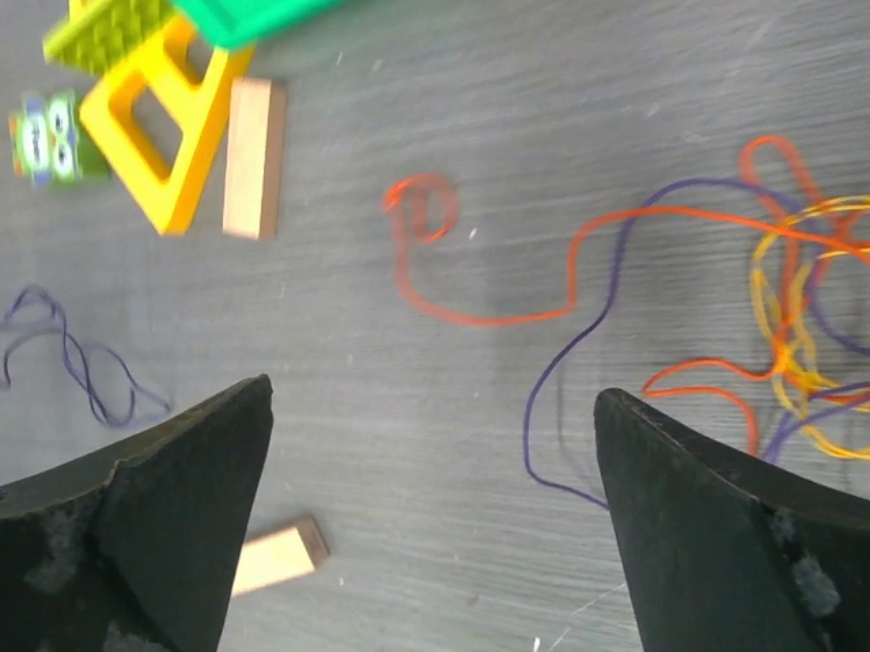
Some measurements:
Prompt: Does a tool sliding straight from the wooden block at (256,95) to the owl block at (59,159) move toward the image's left edge? Format: JSON
Response: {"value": "yes"}

Prompt: If the photo were cut vertically halfway between the wooden block at (256,95) and the owl block at (59,159), would the owl block at (59,159) be on the left or right piece? Format: JSON
Response: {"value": "left"}

